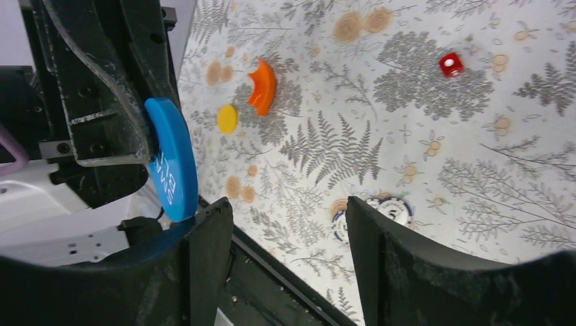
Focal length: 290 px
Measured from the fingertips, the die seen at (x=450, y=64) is 9 inches away.
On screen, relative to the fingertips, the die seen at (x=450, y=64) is higher.
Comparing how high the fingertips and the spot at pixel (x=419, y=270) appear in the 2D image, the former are higher.
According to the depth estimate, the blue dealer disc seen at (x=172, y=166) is 4 inches from the camera.
